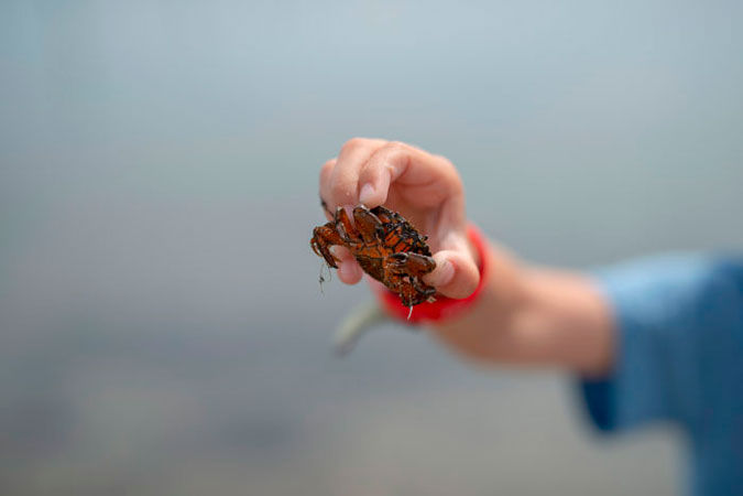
How far into the scene is the crab shell at [381, 249], counting from the camera?
=> around 23.7 centimeters
